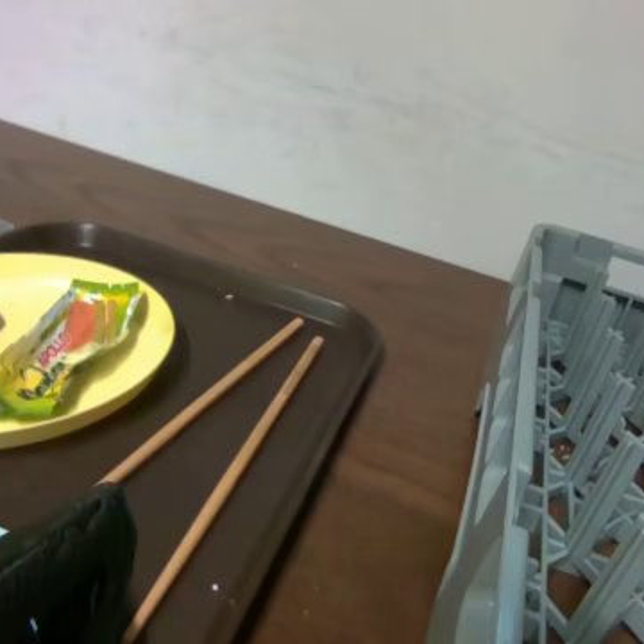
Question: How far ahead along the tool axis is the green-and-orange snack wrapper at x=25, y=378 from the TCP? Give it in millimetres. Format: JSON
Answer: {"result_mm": 203}

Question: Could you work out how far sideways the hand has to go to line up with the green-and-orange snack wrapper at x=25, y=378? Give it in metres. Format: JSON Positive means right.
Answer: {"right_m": -0.213}

